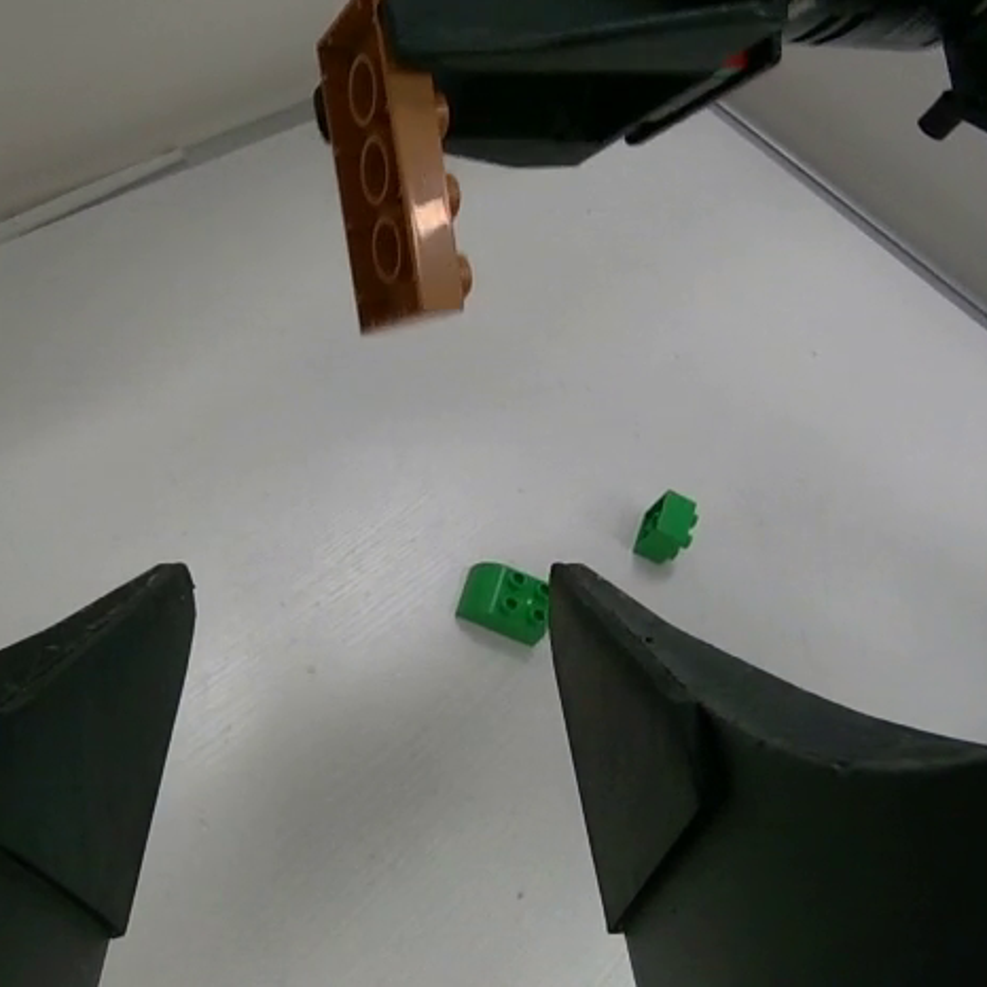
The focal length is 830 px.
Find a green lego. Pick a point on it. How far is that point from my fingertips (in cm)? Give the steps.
Where the fingertips would meet: pixel (365, 580), depth ≈ 14.9 cm
Green lego: pixel (503, 600), depth ≈ 44.7 cm
Forward = object depth − fingertip depth = 44.7 − 14.9 = 29.8 cm
Right of the fingertips ≈ 6.2 cm
Down from the fingertips ≈ 4.3 cm
Distance = √(forward² + right² + down²) = √(29.8² + 6.2² + 4.3²) = 30.7 cm
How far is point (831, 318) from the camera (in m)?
0.665
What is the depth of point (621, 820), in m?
0.100
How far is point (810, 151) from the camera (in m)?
0.805
